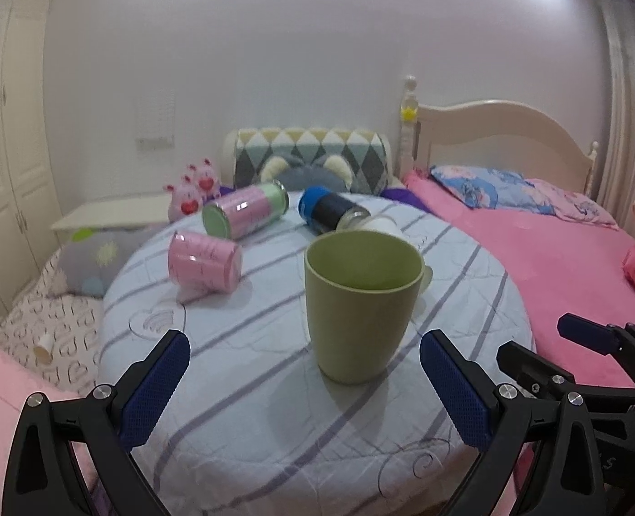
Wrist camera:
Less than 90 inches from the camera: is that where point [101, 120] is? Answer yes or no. Yes.
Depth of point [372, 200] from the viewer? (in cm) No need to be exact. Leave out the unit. 56
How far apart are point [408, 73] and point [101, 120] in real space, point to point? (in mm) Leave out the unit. 1652
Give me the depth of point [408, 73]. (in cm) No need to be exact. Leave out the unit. 108
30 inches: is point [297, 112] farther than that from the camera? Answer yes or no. Yes.
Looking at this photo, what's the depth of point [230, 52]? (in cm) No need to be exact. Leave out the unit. 99
